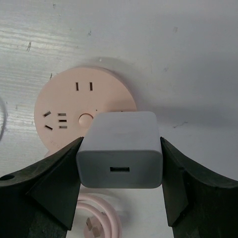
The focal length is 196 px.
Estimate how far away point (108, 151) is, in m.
0.115
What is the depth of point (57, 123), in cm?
18.8
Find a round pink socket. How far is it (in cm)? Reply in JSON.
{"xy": [65, 106], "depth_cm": 18.3}
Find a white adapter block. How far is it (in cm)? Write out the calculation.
Location: (119, 149)
Edge pixels: (78, 150), (161, 150)
Size in pixels = 161 - 78 = 83 px
True size ≈ 4.9 cm
Distance = focal length * true size / size in pixels = 196 * 4.9 / 83 = 11.6 cm
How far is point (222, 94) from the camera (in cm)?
21.3
